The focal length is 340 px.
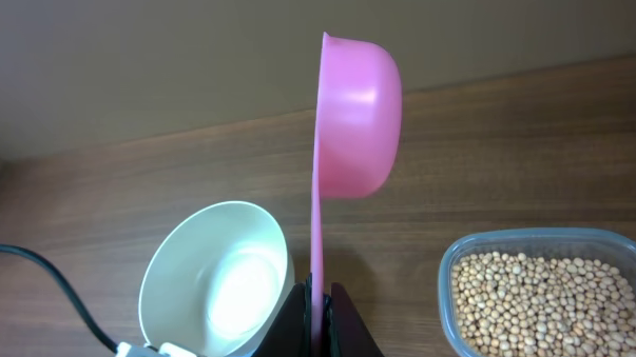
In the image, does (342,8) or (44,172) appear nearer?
(342,8)

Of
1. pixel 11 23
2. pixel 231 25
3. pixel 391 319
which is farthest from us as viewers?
pixel 11 23

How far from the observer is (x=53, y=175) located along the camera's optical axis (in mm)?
760

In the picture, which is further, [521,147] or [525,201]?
[521,147]

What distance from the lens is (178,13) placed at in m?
0.479

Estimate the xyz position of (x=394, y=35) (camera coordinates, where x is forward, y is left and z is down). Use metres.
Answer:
(0.473, -0.108, -0.200)

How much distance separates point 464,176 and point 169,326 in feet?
1.258

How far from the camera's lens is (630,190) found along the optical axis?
35.9 cm

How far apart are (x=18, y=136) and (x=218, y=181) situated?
0.554m

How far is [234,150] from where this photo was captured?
60.5cm

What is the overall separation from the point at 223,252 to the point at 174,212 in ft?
0.606

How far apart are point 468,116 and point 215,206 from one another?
36.5 centimetres

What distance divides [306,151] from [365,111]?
0.442m

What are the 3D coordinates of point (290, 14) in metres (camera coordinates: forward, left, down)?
(0.463, 0.037, -0.225)

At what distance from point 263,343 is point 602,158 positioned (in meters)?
0.471

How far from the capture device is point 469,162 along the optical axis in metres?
0.441

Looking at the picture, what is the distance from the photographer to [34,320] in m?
0.525

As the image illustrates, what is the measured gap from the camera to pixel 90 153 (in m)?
0.764

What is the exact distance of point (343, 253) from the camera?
1.393 feet

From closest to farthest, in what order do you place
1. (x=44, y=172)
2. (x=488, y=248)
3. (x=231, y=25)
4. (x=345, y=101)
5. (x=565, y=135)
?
(x=345, y=101) < (x=488, y=248) < (x=565, y=135) < (x=231, y=25) < (x=44, y=172)

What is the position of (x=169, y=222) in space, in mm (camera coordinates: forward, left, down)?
(554, 240, 72)

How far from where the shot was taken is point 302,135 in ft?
1.873
